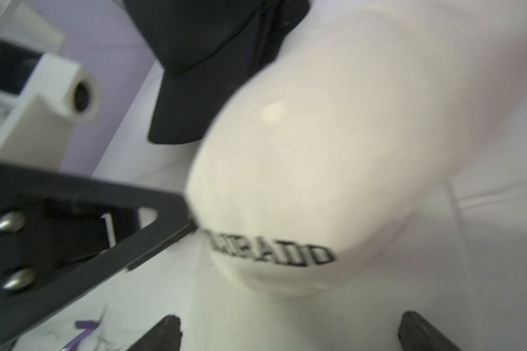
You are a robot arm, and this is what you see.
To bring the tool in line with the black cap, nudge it left.
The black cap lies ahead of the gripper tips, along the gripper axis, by 20cm.
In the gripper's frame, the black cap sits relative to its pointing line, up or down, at 11cm up.
